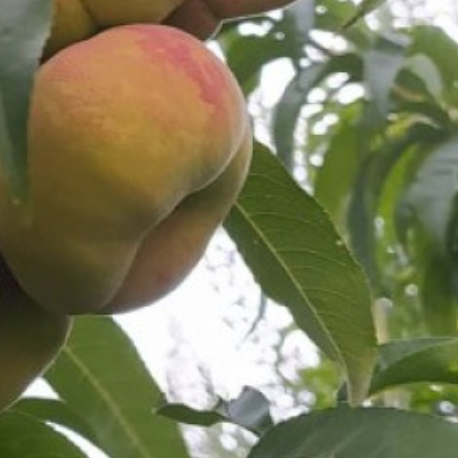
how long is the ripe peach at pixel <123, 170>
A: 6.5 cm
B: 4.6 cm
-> A
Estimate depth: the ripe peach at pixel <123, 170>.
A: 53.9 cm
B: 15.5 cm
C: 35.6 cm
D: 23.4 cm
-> A
